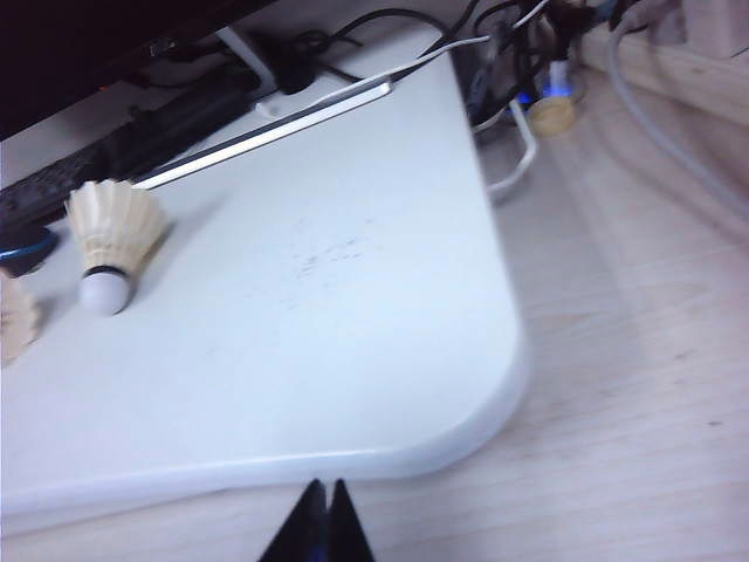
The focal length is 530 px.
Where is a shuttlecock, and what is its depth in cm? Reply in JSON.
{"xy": [118, 221], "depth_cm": 34.2}
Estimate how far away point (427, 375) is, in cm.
19.6
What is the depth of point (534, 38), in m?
0.440
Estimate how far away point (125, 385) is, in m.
0.272
